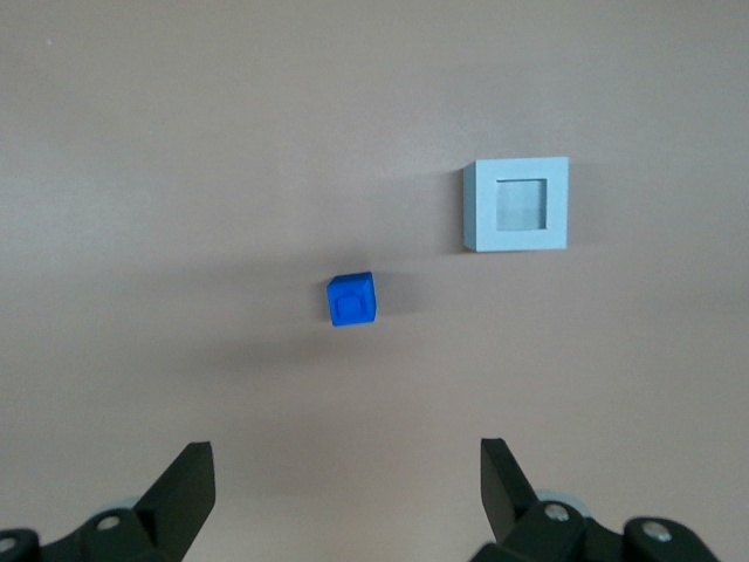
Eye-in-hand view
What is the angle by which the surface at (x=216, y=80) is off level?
0°
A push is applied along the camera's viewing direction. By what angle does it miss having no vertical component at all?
81°
